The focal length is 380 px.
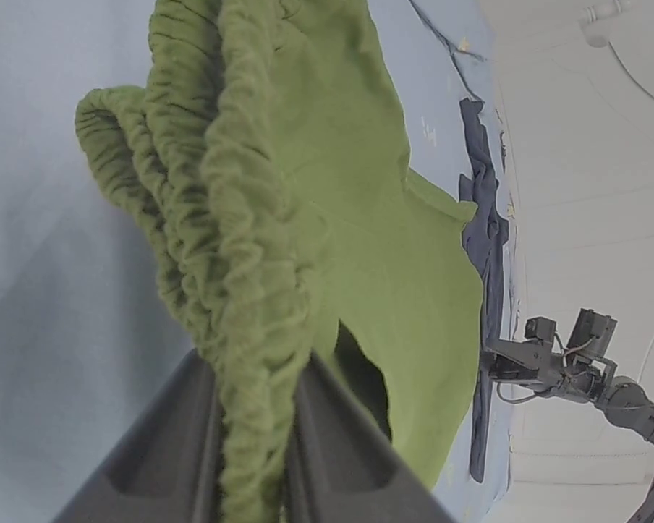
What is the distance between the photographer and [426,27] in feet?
1.864

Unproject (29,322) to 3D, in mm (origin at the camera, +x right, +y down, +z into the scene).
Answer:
(-95, 26, 102)

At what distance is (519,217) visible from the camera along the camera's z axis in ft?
3.574

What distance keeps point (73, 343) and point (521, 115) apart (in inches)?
52.24

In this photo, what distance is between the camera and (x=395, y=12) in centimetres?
43.9

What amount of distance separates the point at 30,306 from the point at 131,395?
0.054m

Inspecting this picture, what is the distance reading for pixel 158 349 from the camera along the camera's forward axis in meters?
0.145

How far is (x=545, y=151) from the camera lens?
1.063 metres

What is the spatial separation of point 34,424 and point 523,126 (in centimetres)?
133.0

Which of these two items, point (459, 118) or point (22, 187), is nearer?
point (22, 187)

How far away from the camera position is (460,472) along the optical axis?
57.4 cm

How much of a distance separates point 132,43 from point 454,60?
764mm

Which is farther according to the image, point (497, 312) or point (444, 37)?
point (497, 312)

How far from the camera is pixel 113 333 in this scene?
0.128 meters

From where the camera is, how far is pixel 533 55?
1.098 metres

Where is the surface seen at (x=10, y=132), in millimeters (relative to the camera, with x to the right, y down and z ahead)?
(-104, -37, 90)

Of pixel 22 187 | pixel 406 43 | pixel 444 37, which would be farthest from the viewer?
pixel 444 37

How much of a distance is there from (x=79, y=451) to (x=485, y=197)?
719 millimetres

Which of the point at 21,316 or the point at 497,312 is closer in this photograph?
the point at 21,316

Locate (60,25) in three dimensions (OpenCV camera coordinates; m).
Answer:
(-0.100, -0.086, 0.099)

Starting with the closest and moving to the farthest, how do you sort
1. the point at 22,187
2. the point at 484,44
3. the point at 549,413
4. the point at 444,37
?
the point at 22,187 → the point at 444,37 → the point at 484,44 → the point at 549,413

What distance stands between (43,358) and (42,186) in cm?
6.0

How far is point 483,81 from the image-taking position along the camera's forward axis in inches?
30.98
